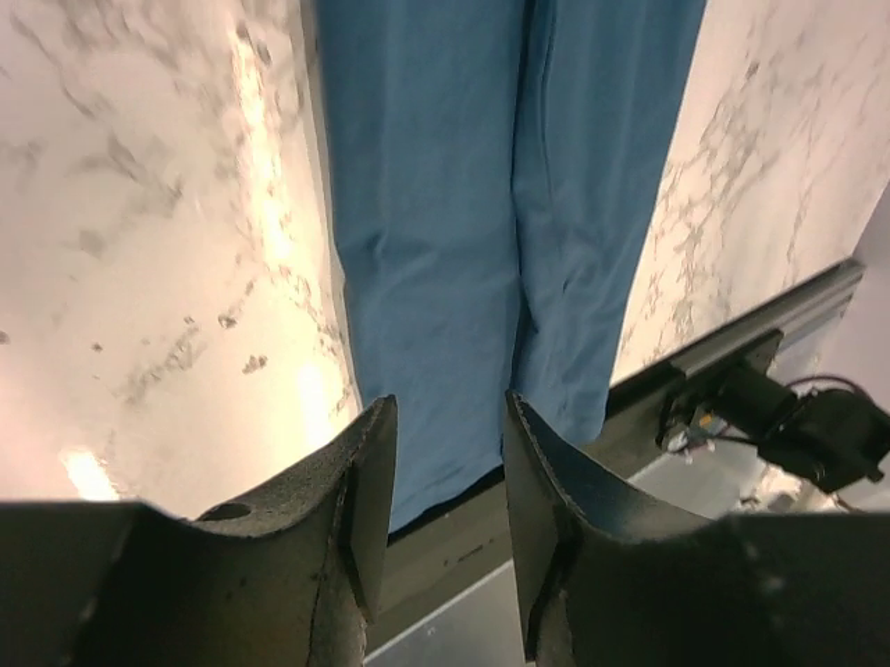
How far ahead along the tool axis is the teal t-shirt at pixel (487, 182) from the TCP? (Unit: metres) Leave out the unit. 0.137
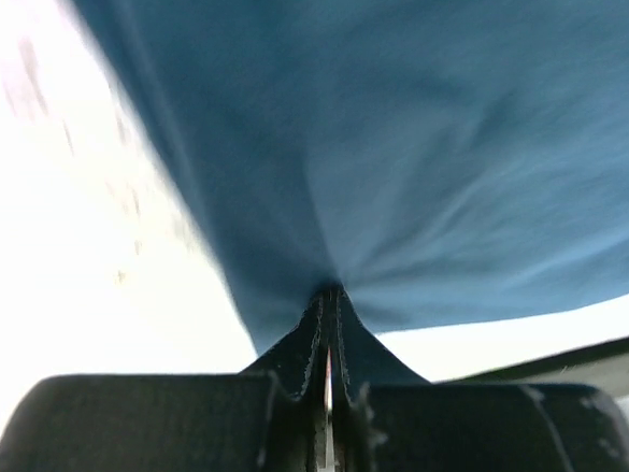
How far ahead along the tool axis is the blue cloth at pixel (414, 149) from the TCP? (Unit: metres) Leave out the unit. 0.010
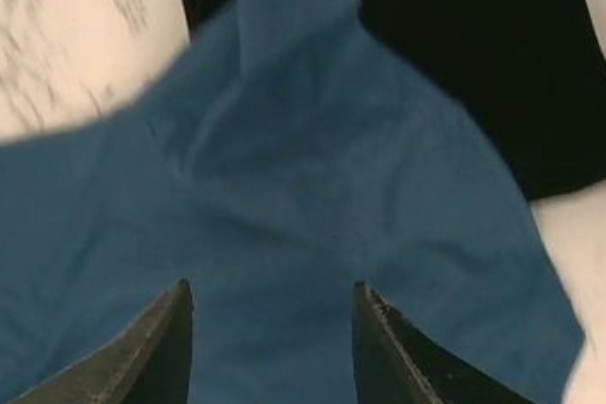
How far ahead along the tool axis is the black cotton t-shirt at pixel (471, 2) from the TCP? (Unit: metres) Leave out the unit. 0.243
